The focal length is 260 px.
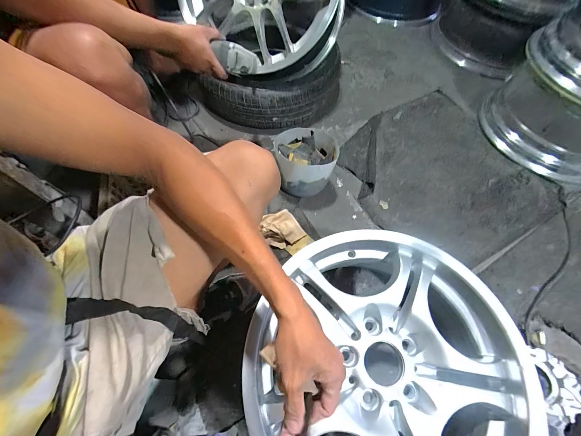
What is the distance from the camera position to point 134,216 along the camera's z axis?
0.34m

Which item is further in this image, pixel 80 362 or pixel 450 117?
pixel 450 117

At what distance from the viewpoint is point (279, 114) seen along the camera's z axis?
33.88 inches

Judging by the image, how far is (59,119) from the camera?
199 millimetres

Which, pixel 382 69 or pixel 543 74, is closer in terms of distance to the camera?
pixel 543 74

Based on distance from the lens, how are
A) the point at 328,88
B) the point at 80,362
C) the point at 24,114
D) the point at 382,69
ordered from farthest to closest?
1. the point at 382,69
2. the point at 328,88
3. the point at 80,362
4. the point at 24,114

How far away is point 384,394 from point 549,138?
0.94m

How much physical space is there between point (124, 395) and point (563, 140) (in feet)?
4.03

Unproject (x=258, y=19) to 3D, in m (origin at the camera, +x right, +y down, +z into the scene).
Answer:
(-0.096, -0.589, 0.762)

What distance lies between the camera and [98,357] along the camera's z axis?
28.8 centimetres

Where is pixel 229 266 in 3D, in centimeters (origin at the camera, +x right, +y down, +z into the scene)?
(-16.3, 13.1, 69.2)

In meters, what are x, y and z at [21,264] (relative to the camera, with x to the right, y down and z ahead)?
(-0.245, 0.042, 0.234)

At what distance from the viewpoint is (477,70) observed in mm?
1052

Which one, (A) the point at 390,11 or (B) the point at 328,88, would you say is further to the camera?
(A) the point at 390,11

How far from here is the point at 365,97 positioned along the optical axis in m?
0.99

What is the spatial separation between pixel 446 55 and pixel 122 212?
1425 millimetres

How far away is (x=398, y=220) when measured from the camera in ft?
2.53

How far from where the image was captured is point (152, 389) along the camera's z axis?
19.64 inches

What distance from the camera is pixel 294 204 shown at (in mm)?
773

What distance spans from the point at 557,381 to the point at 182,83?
1.36 meters

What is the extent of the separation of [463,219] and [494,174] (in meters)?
0.20

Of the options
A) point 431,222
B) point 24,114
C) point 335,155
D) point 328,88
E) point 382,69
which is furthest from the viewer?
point 382,69

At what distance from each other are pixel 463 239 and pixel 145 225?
80.9cm
